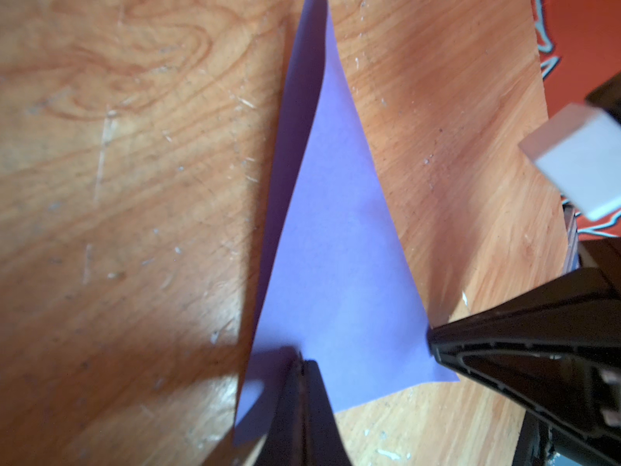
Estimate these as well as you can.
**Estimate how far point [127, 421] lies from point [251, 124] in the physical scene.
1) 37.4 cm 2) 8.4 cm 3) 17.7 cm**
2

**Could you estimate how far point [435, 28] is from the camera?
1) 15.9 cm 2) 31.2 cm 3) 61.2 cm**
1

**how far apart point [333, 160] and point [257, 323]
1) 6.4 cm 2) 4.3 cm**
1

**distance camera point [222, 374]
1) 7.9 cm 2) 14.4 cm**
1

